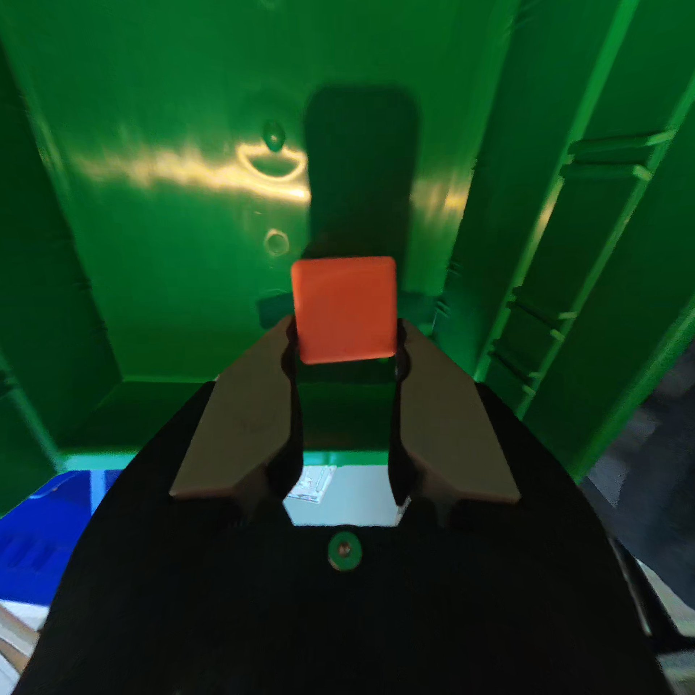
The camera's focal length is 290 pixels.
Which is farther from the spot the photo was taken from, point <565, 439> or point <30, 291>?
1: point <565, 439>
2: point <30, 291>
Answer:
2
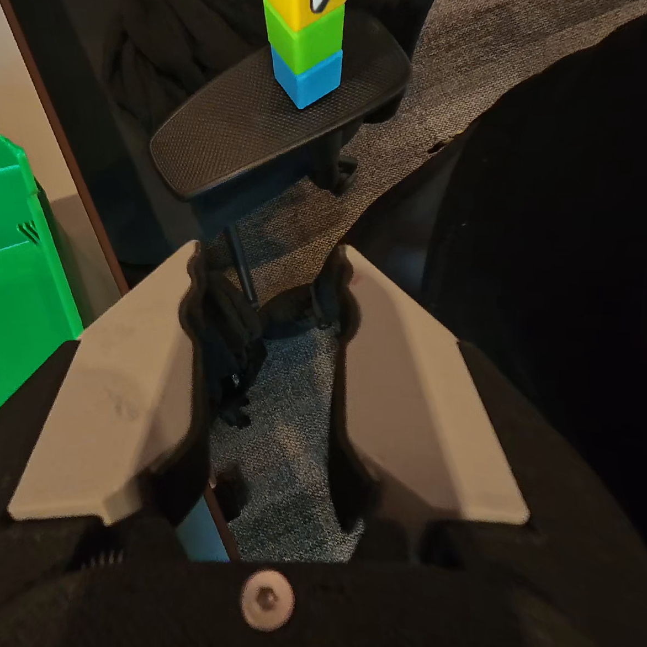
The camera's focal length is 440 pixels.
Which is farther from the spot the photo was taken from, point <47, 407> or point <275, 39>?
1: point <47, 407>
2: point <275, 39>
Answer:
2
